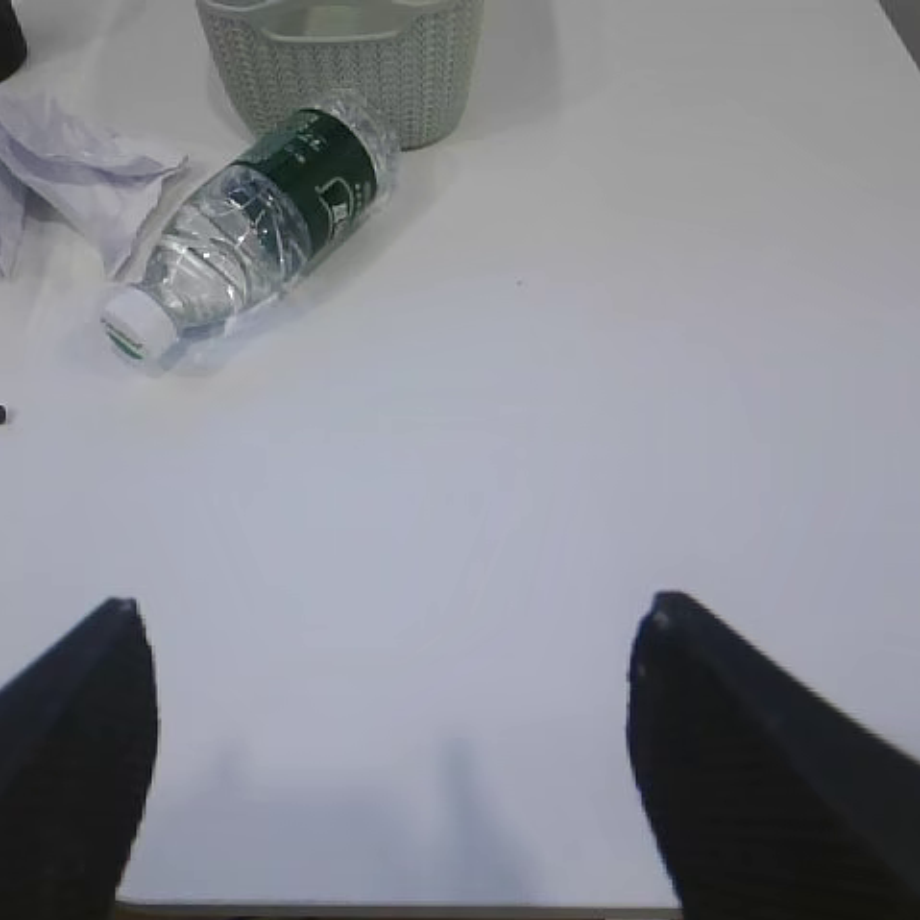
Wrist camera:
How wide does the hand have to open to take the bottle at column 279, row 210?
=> 0.061 meters, roughly.
